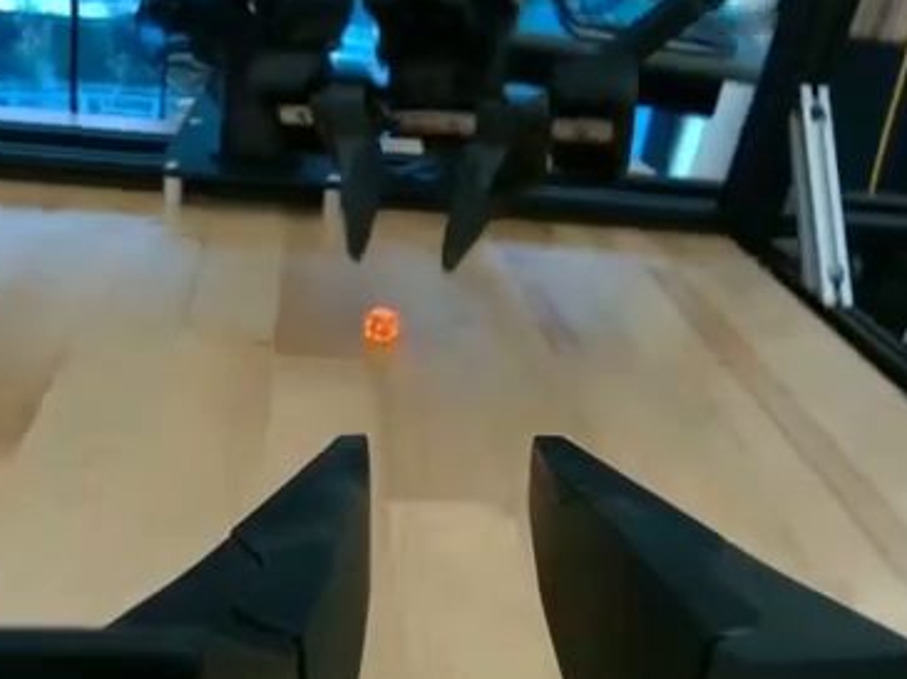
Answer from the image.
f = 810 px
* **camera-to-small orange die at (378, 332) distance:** 0.43 m
